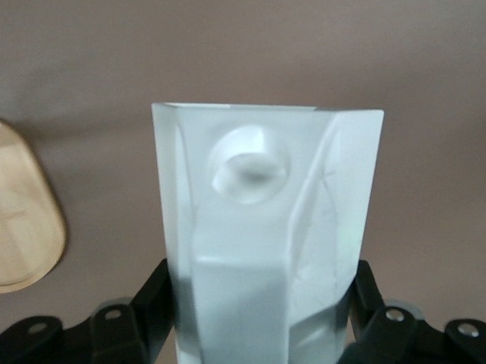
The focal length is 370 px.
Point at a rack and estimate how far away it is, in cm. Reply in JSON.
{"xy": [13, 213], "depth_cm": 43.3}
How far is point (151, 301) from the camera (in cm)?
12.5
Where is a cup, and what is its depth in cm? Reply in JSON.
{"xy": [265, 231], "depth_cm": 10.8}
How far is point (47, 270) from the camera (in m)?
0.45
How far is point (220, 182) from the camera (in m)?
0.11
